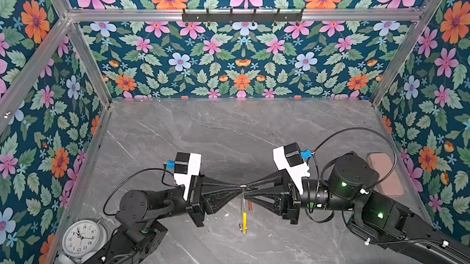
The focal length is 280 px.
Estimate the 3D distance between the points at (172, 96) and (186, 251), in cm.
66.5
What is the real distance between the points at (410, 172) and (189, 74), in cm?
93.7
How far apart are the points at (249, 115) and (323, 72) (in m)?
0.35
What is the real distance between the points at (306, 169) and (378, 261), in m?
0.54
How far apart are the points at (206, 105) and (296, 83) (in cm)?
39.8
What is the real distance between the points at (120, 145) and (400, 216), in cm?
93.0
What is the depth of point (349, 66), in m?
1.15
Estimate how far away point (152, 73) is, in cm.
116.6
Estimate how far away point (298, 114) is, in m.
1.19
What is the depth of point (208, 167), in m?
1.02
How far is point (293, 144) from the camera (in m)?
0.50
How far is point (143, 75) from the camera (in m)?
1.17
